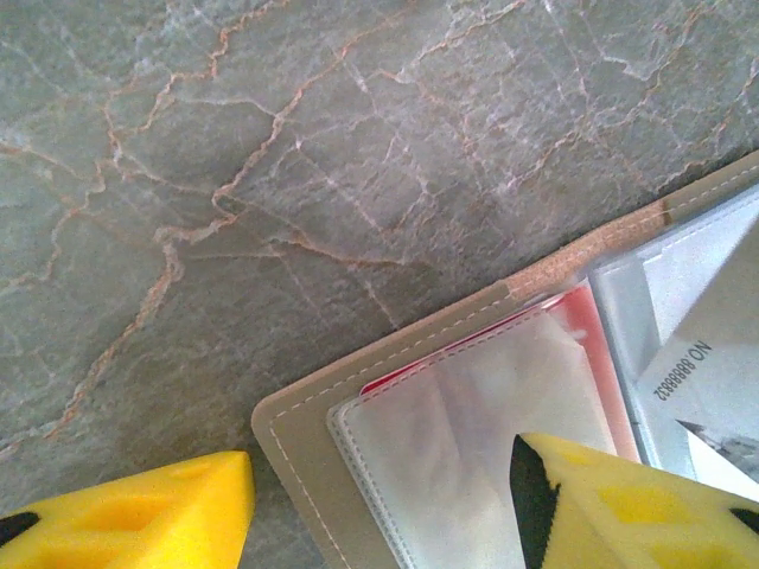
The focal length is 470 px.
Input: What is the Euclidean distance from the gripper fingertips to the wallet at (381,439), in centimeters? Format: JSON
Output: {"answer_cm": 0.4}
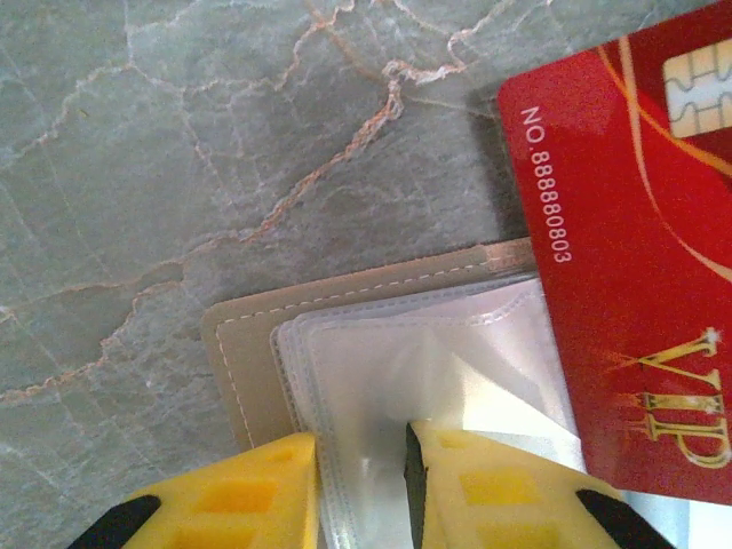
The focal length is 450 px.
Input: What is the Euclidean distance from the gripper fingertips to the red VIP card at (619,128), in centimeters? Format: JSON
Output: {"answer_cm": 7.3}
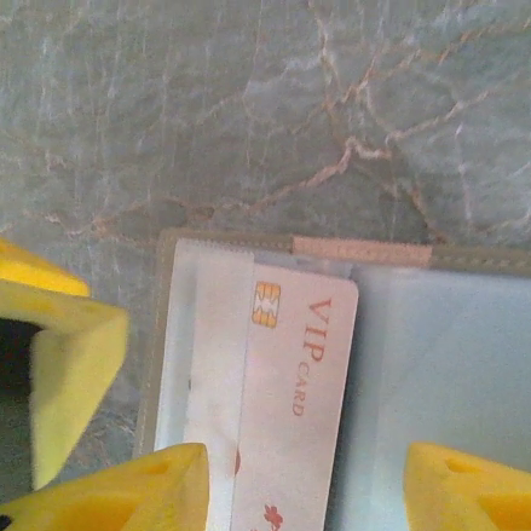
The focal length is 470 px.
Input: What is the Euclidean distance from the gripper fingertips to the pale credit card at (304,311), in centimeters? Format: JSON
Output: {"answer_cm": 3.9}
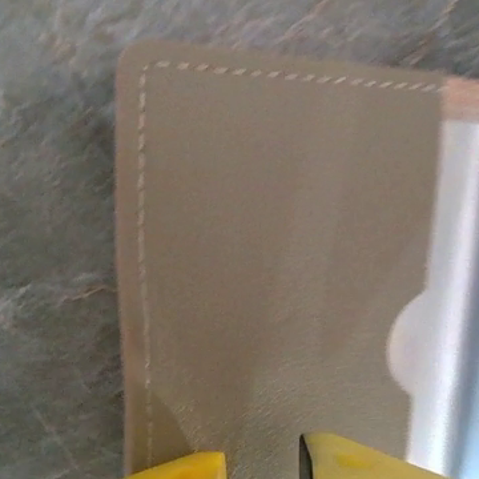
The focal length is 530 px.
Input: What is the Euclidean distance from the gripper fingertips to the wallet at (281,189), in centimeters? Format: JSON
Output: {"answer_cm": 4.9}
